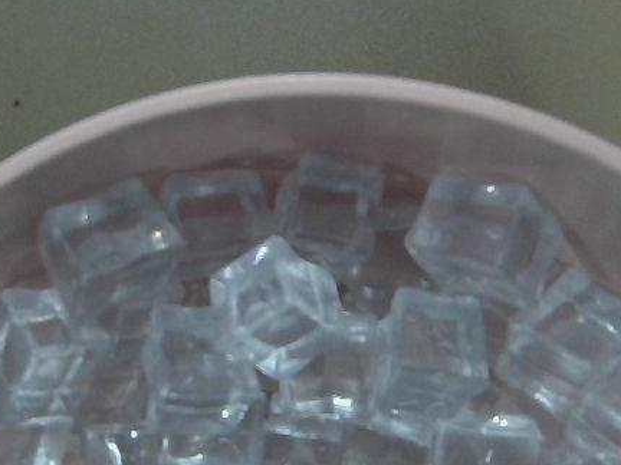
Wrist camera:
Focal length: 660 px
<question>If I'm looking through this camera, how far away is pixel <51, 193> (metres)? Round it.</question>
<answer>approx. 0.12 metres</answer>
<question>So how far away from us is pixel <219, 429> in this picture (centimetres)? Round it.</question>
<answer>approx. 16 centimetres</answer>
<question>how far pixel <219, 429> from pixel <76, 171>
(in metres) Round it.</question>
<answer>approx. 0.08 metres</answer>
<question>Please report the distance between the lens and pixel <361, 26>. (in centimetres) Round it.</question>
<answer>approx. 20 centimetres</answer>
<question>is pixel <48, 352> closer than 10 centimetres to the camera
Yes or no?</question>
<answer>no</answer>
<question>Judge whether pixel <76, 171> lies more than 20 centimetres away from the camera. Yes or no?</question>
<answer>no</answer>
